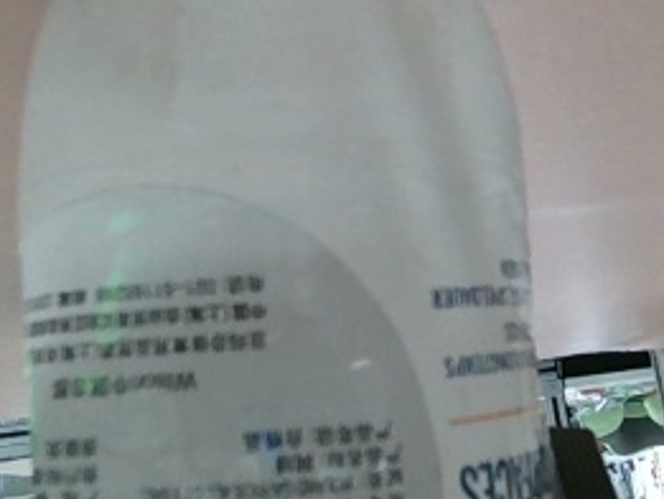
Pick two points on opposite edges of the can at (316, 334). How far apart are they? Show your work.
Actual size ≈ 5.9 cm
Edges: (23, 349), (532, 324)
Size in pixels = √((532 - 23)² + (349 - 324)²) = 510 px
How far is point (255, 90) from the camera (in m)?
0.11
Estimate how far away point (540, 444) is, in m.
0.12
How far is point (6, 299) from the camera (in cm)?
62.6
